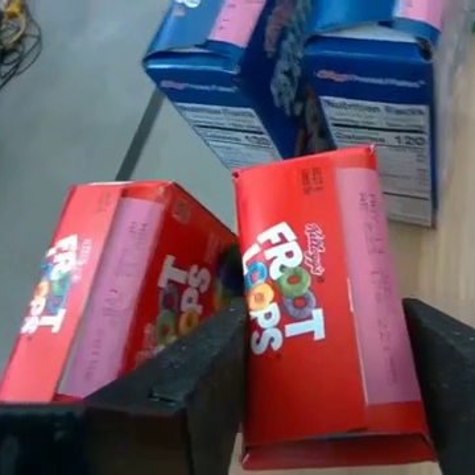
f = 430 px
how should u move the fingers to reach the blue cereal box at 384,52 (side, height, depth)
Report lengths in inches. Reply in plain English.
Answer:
0.7 inches right, 2.5 inches up and 1.3 inches forward to reach the blue cereal box at 384,52.
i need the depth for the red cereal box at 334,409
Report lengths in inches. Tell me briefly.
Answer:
About 3.3 inches.
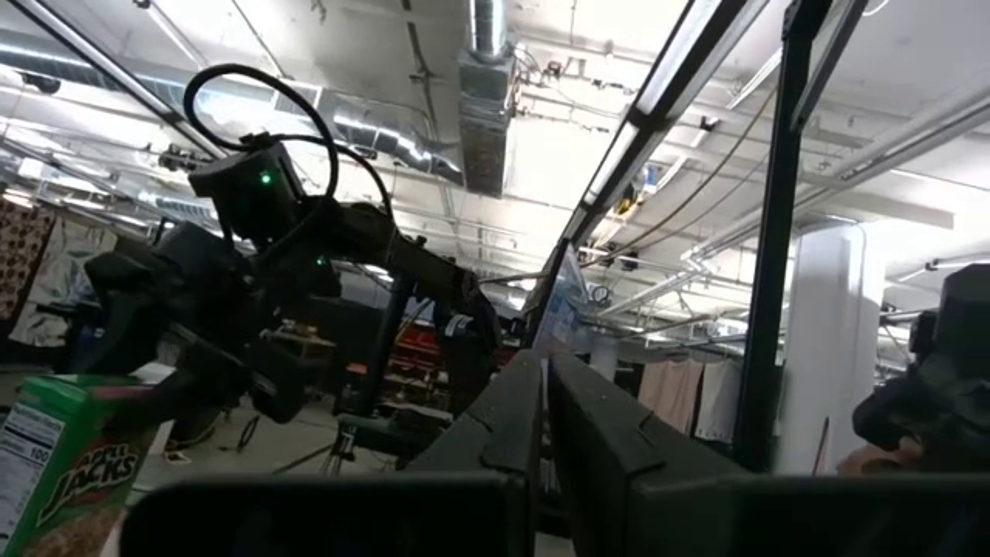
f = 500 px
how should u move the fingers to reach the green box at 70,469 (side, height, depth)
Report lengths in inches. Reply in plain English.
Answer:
10.6 inches left, 6.0 inches down and 5.7 inches forward to reach the green box.
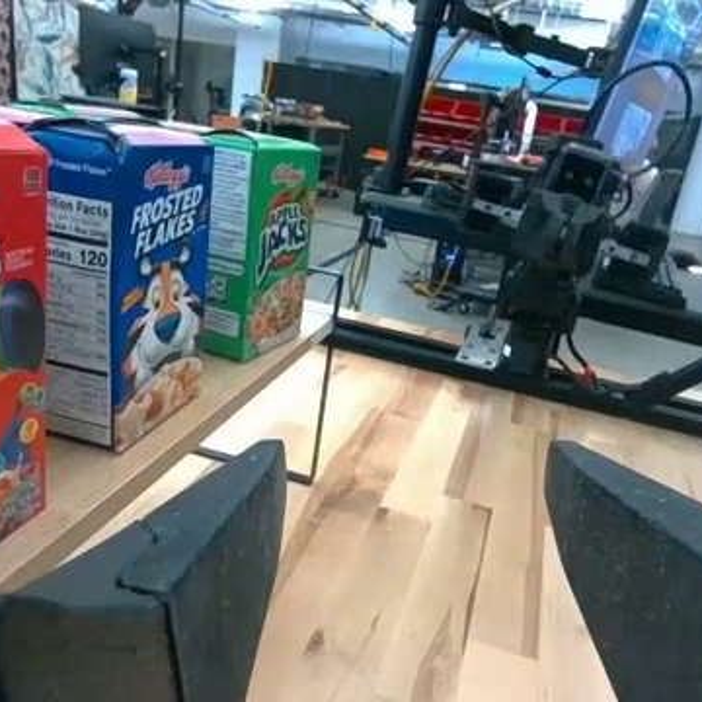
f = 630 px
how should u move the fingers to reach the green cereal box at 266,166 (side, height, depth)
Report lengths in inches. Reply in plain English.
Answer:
2.4 inches left, 1.4 inches up and 9.8 inches forward to reach the green cereal box at 266,166.
